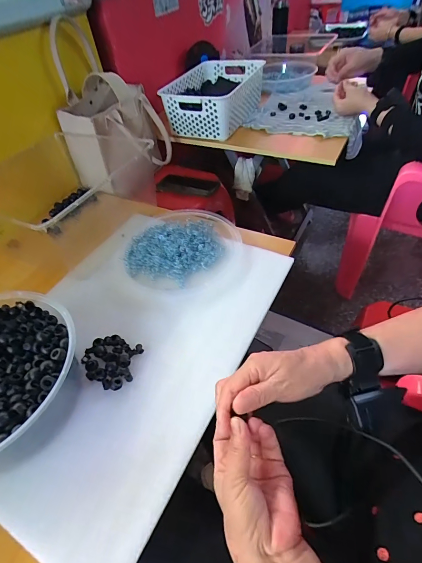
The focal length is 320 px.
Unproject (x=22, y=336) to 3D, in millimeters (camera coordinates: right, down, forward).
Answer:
(-262, 76, 438)

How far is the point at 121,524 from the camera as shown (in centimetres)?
34.9

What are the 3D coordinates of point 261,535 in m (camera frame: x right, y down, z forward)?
(0.043, 0.215, 0.268)

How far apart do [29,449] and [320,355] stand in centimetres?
37.8

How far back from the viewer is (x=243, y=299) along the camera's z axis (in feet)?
1.800

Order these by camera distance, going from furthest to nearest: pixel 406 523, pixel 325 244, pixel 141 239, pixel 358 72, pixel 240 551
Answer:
pixel 325 244, pixel 358 72, pixel 141 239, pixel 406 523, pixel 240 551

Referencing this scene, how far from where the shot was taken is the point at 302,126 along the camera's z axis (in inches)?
30.96

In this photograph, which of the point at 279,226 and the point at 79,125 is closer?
the point at 79,125

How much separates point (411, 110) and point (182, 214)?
0.562m

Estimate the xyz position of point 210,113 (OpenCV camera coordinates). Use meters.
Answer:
(-0.001, -0.409, 0.768)

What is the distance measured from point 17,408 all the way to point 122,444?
0.435ft

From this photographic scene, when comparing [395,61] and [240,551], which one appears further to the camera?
[395,61]

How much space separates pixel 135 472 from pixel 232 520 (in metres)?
0.154

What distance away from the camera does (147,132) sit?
81.7 cm

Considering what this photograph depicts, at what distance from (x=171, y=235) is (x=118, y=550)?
1.559ft

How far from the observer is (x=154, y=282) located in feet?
1.852

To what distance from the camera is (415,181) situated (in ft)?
2.344

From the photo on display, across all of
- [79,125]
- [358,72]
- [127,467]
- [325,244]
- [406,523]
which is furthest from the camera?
[325,244]

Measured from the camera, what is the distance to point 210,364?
1.568 feet

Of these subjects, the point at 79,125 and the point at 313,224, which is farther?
the point at 313,224

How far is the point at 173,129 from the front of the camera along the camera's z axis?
85.5 centimetres

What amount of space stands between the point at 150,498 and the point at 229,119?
78.6cm

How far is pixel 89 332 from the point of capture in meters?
0.509
